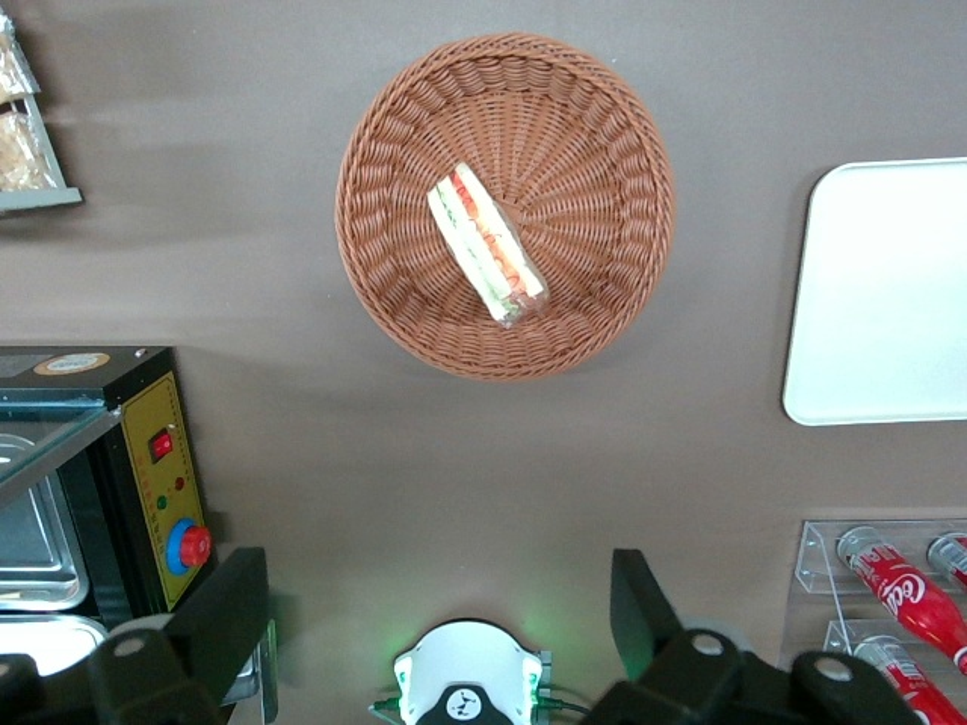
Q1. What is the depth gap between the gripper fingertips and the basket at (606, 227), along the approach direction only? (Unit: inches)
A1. Still 16.2 in.

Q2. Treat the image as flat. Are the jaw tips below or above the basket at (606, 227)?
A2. The jaw tips appear below the basket at (606, 227) in the image.

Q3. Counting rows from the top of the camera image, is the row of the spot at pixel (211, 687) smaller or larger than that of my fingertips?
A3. The row number is larger for the spot at pixel (211, 687).

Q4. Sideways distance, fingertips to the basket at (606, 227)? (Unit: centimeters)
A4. It comes to 12.6 cm right.

